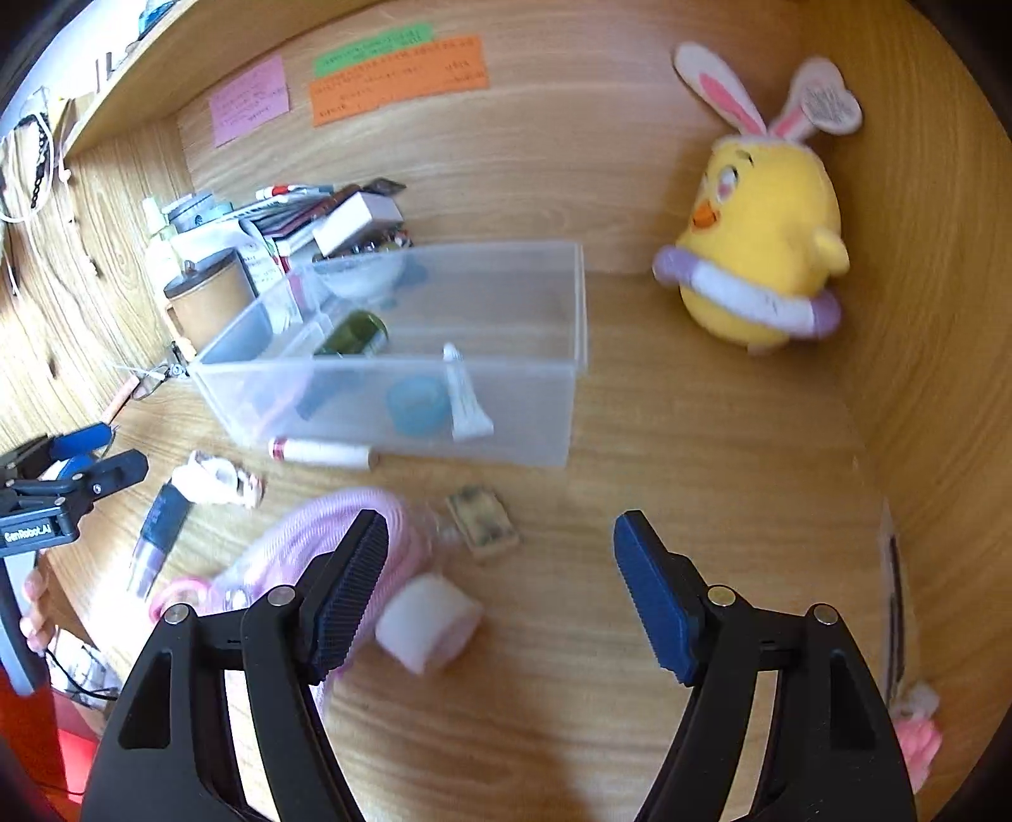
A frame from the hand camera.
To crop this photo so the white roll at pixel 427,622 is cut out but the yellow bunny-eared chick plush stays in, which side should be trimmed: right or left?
Left.
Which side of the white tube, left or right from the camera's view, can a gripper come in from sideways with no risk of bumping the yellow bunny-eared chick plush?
Left.
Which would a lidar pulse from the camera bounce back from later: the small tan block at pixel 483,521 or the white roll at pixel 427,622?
The small tan block.
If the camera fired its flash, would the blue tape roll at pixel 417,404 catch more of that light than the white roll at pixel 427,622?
No.
